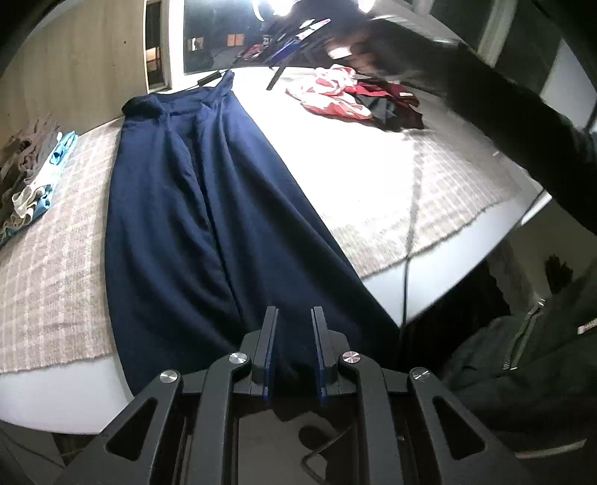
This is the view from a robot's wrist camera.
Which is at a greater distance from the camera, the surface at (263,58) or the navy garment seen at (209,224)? the surface at (263,58)
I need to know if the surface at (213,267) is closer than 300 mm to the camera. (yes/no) yes
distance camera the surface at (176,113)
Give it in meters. 0.366 m
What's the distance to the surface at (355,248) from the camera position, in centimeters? 26.9 cm
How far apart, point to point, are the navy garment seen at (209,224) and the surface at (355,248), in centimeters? 17.2 cm
